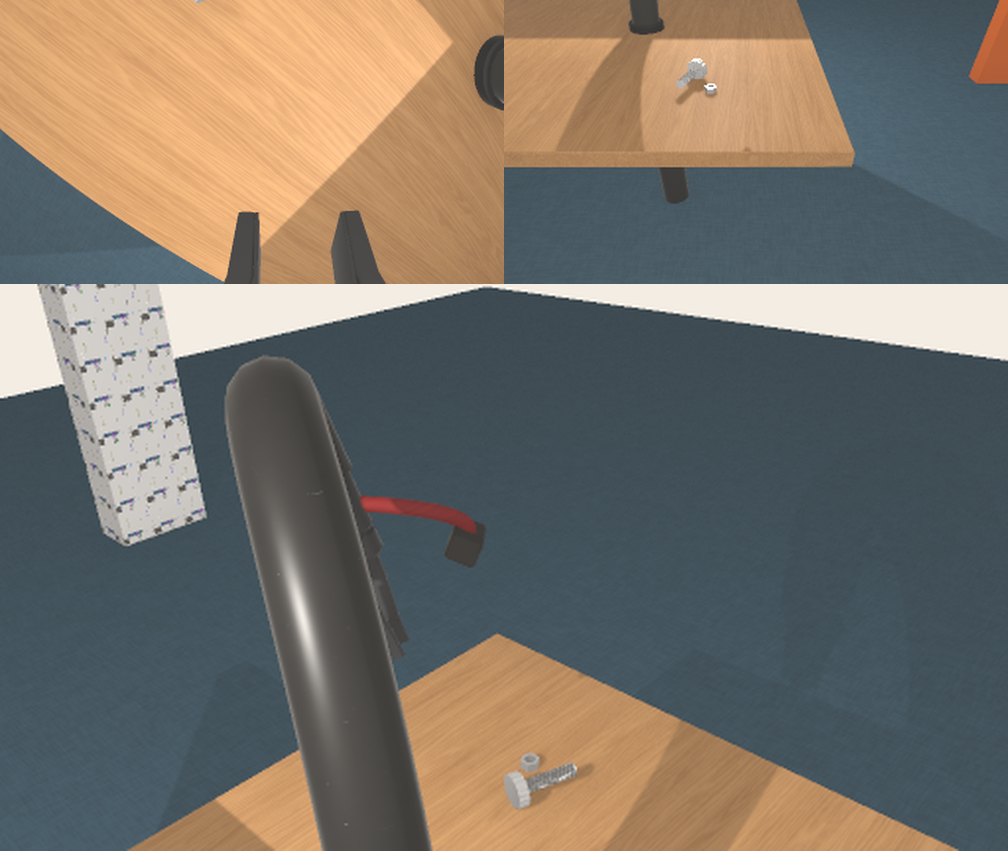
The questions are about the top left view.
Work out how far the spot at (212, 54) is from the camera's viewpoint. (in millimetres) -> 299 millimetres, roughly.
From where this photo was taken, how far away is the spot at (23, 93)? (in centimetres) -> Roughly 29.7 centimetres from the viewpoint.
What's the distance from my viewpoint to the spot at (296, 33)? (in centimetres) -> 29.6 centimetres.
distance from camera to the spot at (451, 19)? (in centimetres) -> It's roughly 29.2 centimetres from the lens.
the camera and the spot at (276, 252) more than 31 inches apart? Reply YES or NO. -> NO.
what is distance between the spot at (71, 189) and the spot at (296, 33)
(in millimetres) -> Approximately 999 millimetres.
